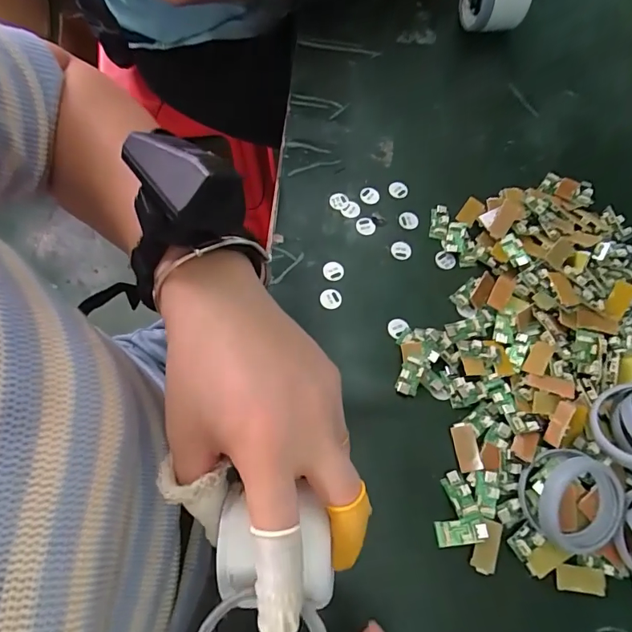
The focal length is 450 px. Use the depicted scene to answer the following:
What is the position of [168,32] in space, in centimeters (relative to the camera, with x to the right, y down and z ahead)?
(-22.0, -42.3, 67.4)

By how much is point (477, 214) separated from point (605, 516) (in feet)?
0.83

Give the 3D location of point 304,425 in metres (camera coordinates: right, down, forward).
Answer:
(-0.005, 0.047, 0.195)

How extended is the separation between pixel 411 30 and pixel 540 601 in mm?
558

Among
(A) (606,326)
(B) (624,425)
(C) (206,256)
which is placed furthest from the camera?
(A) (606,326)

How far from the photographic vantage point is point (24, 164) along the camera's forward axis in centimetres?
25.0

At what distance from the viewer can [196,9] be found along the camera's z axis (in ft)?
1.94

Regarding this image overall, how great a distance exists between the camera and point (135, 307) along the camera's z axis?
48.6cm

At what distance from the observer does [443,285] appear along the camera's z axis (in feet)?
1.25

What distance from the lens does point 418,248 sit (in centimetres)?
39.6

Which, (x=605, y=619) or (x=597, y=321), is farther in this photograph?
(x=597, y=321)

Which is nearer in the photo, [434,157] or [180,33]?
[434,157]

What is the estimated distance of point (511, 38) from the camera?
0.54 m

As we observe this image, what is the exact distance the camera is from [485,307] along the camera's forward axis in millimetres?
370

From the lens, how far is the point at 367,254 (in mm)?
388

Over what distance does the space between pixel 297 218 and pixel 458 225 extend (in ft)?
0.47

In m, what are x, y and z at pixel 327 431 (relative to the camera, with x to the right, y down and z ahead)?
(0.005, 0.051, 0.202)

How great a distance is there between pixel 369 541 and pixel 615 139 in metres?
0.49

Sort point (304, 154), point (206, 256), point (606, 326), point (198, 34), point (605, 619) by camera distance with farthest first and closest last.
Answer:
point (198, 34)
point (304, 154)
point (606, 326)
point (605, 619)
point (206, 256)

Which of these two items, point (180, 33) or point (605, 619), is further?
point (180, 33)

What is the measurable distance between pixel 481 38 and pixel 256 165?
0.47 meters

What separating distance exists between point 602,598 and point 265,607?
0.24 meters

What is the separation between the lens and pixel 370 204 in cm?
40.8
